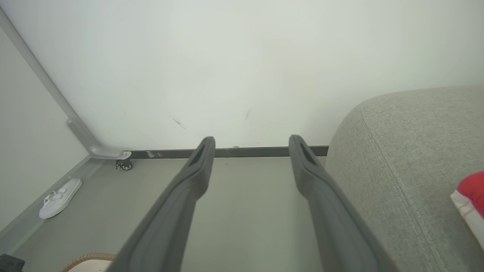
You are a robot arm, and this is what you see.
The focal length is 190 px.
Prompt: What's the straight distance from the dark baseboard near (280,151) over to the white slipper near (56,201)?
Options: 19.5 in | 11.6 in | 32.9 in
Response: 32.9 in

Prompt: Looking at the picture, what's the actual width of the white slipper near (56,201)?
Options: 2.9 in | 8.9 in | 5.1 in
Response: 2.9 in

